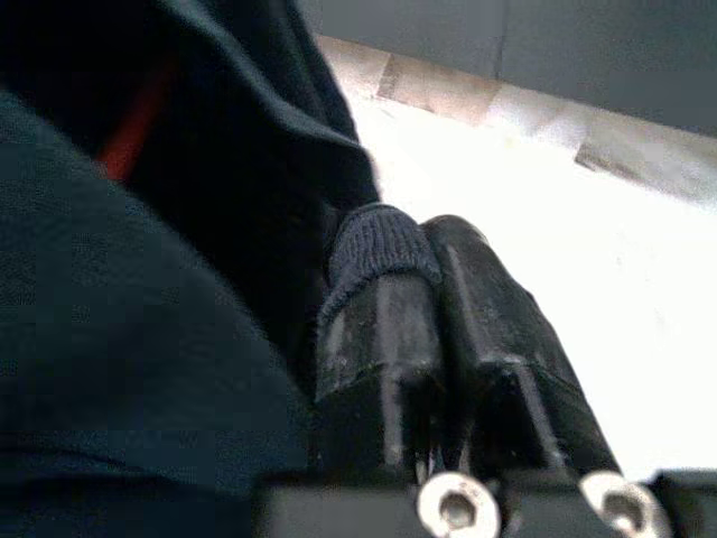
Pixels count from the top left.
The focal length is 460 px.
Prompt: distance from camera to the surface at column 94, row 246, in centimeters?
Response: Approx. 6.3 cm.

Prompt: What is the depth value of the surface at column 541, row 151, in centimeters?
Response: Approx. 95.4 cm.

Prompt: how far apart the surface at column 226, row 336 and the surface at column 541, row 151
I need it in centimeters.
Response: Approx. 100.3 cm.

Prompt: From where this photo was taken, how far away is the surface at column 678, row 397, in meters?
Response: Approx. 0.670 m.

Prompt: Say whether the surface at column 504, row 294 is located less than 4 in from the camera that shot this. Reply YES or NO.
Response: YES.

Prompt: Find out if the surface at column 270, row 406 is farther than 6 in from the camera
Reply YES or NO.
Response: NO.

